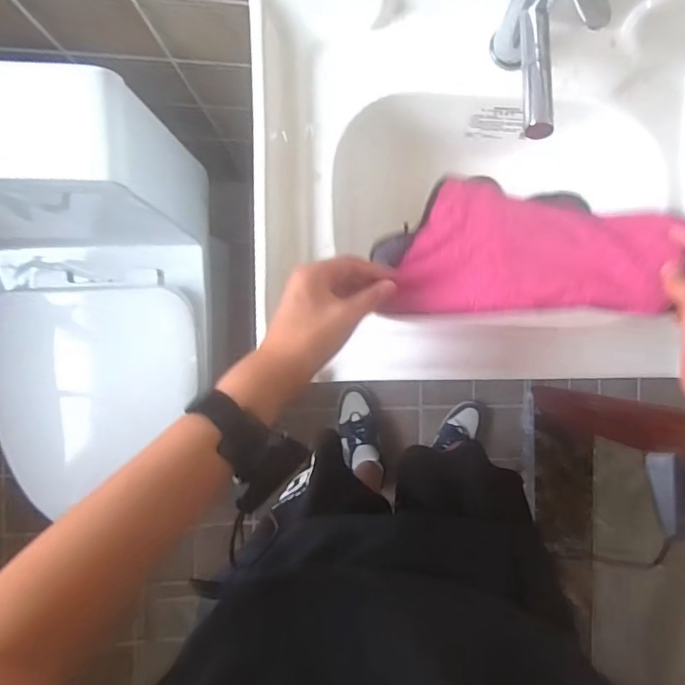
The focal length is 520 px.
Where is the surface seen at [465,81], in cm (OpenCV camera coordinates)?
(16.4, -33.2, 65.0)

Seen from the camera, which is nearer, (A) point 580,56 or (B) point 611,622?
(A) point 580,56

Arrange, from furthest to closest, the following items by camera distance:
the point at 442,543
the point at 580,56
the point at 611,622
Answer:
the point at 611,622 > the point at 580,56 > the point at 442,543

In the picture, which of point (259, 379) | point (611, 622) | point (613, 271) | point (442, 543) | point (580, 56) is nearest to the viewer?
point (259, 379)

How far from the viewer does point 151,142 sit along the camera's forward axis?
857 mm

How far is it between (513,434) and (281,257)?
1.052m

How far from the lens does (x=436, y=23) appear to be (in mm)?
622

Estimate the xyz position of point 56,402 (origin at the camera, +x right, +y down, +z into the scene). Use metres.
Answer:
(-0.565, 0.129, 1.189)

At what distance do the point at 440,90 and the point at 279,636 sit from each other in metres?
0.624

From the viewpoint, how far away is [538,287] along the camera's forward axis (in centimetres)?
47.0

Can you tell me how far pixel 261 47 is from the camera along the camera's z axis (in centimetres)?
60.4

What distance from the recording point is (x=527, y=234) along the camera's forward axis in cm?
51.1

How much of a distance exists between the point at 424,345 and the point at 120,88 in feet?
1.753

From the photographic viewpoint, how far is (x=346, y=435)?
4.513ft

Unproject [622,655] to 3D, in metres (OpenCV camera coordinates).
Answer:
(0.770, 0.855, 1.263)

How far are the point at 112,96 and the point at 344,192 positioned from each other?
0.333m

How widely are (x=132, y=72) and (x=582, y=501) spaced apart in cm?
141.5

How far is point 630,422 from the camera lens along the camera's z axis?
1071 mm

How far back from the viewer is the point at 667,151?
2.006 ft

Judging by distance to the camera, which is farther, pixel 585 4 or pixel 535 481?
pixel 535 481

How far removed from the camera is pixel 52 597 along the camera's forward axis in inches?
12.69

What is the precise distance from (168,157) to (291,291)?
0.589 metres

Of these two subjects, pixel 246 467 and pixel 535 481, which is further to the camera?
pixel 535 481
